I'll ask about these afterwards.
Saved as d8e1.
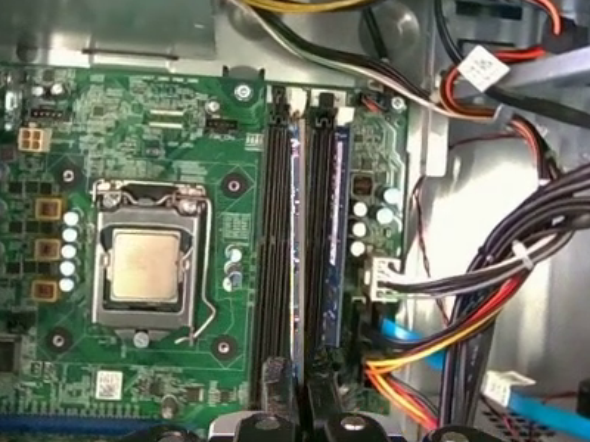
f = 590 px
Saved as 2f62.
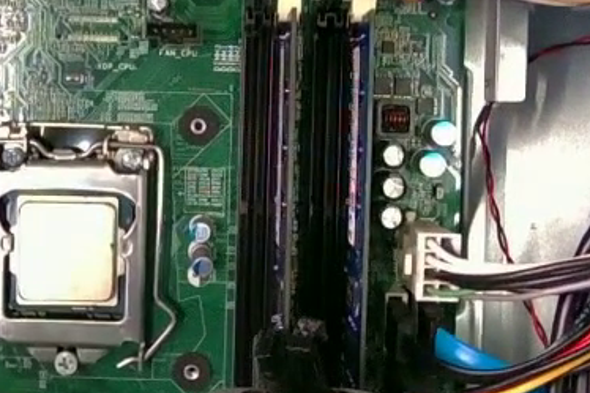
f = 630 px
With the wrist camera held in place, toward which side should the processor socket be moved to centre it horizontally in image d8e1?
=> Right.
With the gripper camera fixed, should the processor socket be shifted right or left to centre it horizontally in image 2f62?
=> Right.
